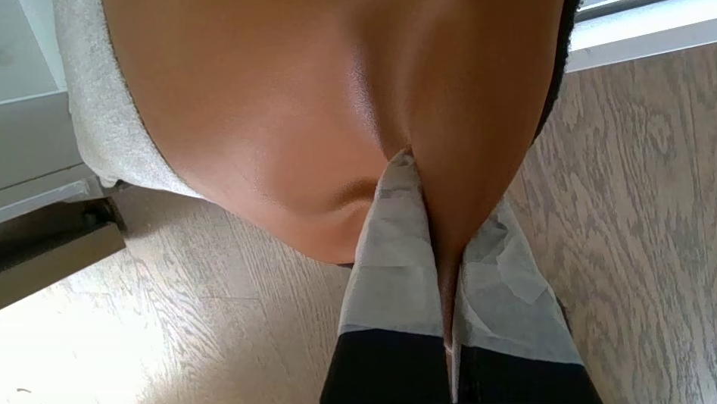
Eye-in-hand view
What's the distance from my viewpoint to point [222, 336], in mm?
Approx. 745 millimetres
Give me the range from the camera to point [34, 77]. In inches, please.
Approx. 21.9 inches
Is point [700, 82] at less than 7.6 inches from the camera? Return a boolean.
False
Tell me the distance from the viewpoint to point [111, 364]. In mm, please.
Approx. 996 millimetres
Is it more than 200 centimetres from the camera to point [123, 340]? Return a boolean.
False
